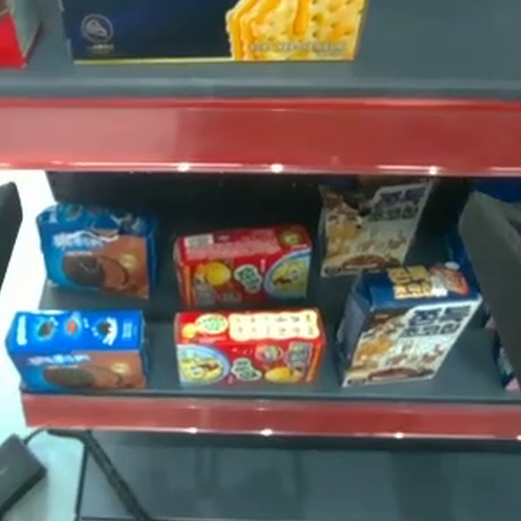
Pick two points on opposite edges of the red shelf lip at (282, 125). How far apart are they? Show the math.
Actual size ≈ 3.8 cm
Opposite edges: (282, 170), (283, 99)
Size in pixels = √((283 - 282)² + (170 - 99)²) = 71 px
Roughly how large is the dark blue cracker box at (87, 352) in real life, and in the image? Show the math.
Actual size ≈ 12.7 cm
Opposite edges: (9, 352), (144, 352)
Size in pixels = 144 - 9 = 135 px
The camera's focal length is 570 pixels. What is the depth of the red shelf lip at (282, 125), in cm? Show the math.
Depth = focal length · actual size / size in pixels = 570 · 3.8 / 71 = 30.5 cm
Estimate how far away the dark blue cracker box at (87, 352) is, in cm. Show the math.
Depth = focal length · actual size / size in pixels = 570 · 12.7 / 135 = 53.6 cm
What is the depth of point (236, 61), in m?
0.30
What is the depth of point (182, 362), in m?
0.54
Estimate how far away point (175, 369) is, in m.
0.59
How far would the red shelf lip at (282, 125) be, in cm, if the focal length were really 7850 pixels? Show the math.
Depth = focal length · actual size / size in pixels = 7850 · 3.8 / 71 = 420.1 cm
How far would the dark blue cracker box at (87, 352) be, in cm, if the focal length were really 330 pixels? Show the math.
Depth = focal length · actual size / size in pixels = 330 · 12.7 / 135 = 31.0 cm
